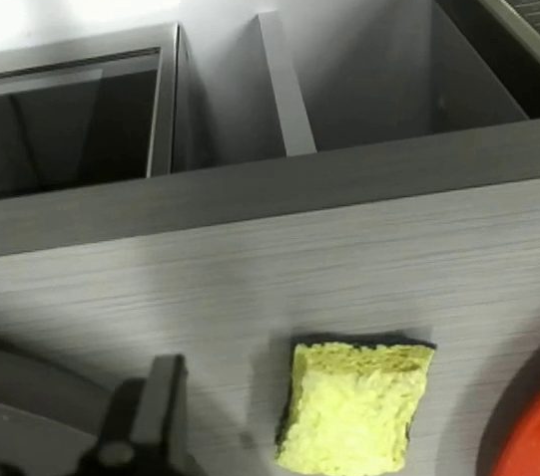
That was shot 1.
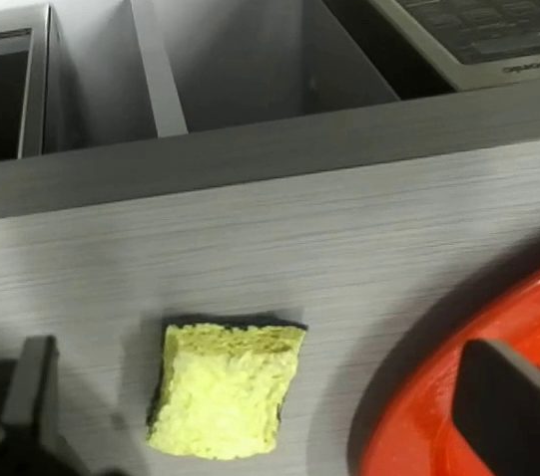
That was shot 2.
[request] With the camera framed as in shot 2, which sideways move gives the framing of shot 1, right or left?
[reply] left
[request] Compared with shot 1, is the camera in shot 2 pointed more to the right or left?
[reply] right
